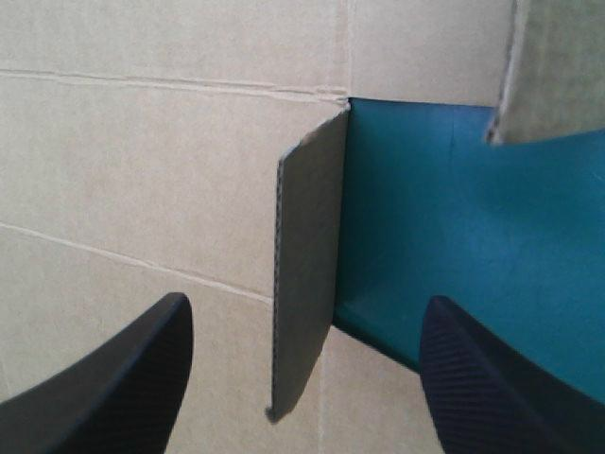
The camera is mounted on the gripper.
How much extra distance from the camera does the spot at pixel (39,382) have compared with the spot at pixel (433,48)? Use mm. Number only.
179
